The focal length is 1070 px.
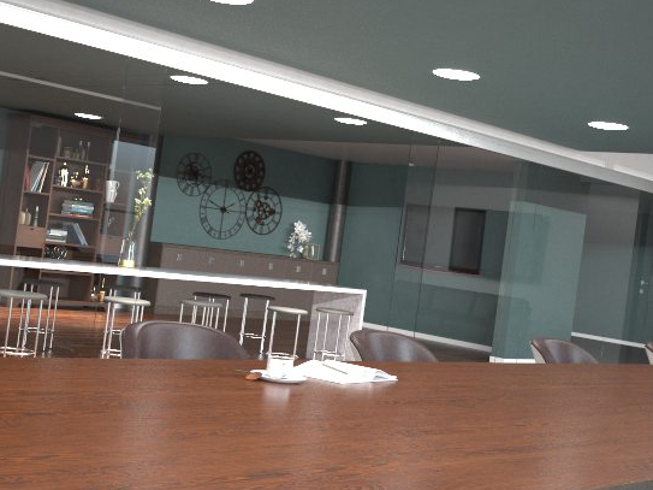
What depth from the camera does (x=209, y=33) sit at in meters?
5.35

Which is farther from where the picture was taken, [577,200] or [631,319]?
[631,319]

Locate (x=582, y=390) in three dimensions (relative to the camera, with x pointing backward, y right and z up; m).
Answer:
(-3.37, 0.82, -0.46)

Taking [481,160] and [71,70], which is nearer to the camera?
[71,70]

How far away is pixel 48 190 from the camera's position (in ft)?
17.1

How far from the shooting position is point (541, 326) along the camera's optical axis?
8.37m

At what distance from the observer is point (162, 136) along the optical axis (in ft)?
41.0

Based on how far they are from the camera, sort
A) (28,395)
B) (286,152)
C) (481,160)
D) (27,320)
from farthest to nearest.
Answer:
(286,152)
(481,160)
(27,320)
(28,395)

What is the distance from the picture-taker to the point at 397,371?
3263mm

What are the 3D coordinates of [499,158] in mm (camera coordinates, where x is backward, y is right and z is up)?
(-7766, 1270, 634)

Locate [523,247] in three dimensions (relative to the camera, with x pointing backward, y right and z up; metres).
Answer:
(-8.09, 1.51, -0.02)

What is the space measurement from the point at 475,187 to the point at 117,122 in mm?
3034

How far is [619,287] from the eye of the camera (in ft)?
30.1

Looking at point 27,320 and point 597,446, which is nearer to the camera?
point 597,446

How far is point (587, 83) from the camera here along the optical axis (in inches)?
210

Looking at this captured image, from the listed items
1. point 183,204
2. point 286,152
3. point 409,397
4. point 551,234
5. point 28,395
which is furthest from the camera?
point 286,152

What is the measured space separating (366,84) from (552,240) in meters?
2.69

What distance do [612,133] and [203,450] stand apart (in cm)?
576

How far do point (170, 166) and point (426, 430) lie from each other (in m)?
10.9

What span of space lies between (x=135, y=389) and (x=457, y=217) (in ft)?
17.6

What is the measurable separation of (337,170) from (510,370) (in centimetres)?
1110

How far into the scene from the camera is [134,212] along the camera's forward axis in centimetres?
557

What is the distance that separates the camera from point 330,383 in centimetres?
279
